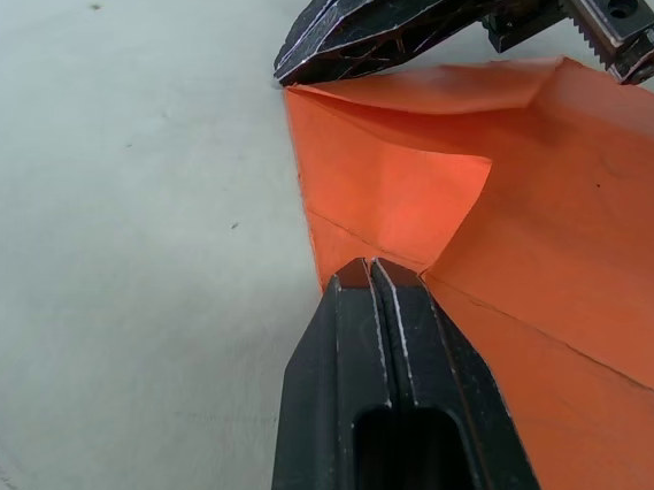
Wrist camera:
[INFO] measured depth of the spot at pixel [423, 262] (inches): 4.1
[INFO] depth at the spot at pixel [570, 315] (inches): 3.9
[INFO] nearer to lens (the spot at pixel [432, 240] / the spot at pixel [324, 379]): spot at pixel [324, 379]
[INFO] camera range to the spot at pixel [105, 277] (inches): 4.1
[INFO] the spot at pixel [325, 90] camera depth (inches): 5.4
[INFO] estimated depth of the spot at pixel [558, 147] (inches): 5.1
